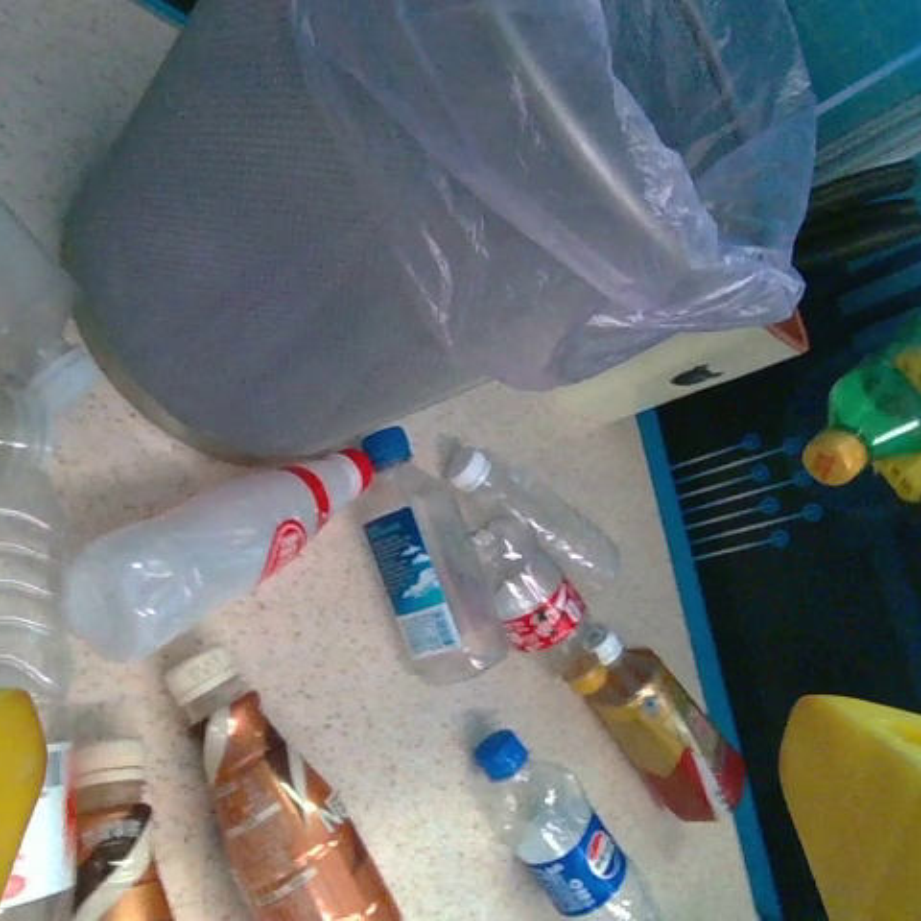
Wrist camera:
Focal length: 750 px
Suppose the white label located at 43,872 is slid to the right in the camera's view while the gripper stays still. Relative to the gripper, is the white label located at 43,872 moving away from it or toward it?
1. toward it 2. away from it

1

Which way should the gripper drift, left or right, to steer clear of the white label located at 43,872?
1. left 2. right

2

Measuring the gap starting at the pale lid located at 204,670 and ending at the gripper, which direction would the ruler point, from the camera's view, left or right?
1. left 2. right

2

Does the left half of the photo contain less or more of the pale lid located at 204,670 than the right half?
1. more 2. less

1

